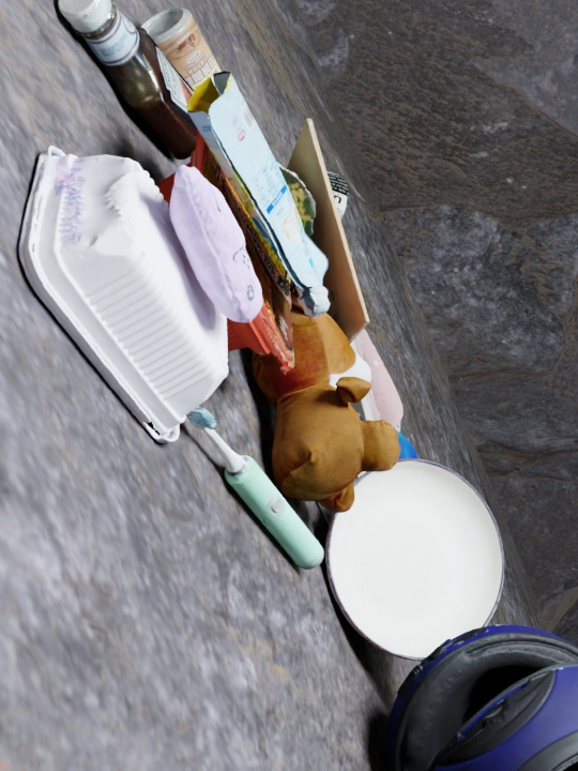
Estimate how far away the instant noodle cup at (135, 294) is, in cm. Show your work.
Endpoints: (36, 160), (217, 389)
Actual span ≈ 18.6 cm
Span in the image = √((217 - 36)² + (389 - 160)²) = 292 px
Focal length ≈ 980 px
Distance = focal length · actual span / span in the image = 980 · 18.6 / 292 = 62.4 cm
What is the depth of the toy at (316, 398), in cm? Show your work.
Endpoints: (295, 310), (372, 471)
Actual span ≈ 16.1 cm
Span in the image = √((372 - 295)² + (471 - 310)²) = 178 px
Distance = focal length · actual span / span in the image = 980 · 16.1 / 178 = 88.6 cm
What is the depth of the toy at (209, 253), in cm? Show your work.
Endpoints: (180, 166), (248, 322)
Actual span ≈ 10.9 cm
Span in the image = √((248 - 180)² + (322 - 166)²) = 170 px
Distance = focal length · actual span / span in the image = 980 · 10.9 / 170 = 62.8 cm
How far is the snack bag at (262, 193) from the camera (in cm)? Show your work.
Endpoints: (203, 81), (327, 310)
Actual span ≈ 20.1 cm
Span in the image = √((327 - 203)² + (310 - 81)²) = 260 px
Distance = focal length · actual span / span in the image = 980 · 20.1 / 260 = 75.8 cm
